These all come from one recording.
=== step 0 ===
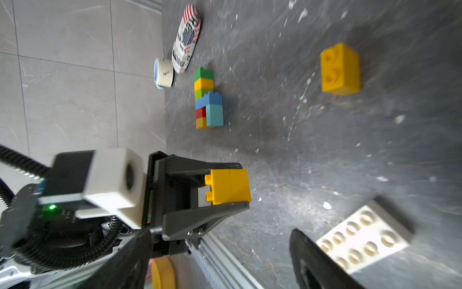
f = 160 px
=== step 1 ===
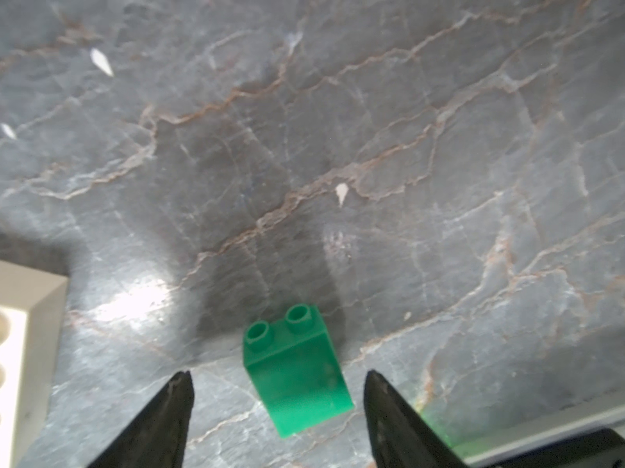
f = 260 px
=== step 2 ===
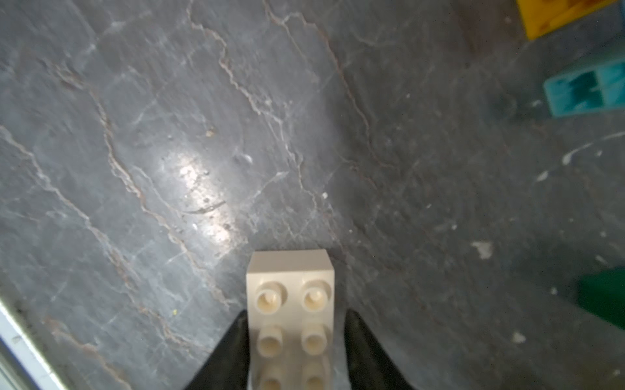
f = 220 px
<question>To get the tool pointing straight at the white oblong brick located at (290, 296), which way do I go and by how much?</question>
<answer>4 mm to the left, then 24 mm up</answer>
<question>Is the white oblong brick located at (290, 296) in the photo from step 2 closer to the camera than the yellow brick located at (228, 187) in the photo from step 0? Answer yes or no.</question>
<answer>yes</answer>
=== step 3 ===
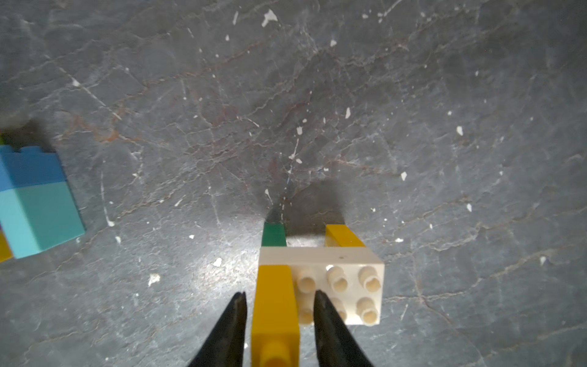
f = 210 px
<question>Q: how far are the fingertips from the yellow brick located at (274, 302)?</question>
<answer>about 16 mm</answer>
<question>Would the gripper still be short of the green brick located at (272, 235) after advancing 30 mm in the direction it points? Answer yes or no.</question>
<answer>yes</answer>
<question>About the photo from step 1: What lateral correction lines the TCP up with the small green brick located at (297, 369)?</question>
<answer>5 mm to the right</answer>
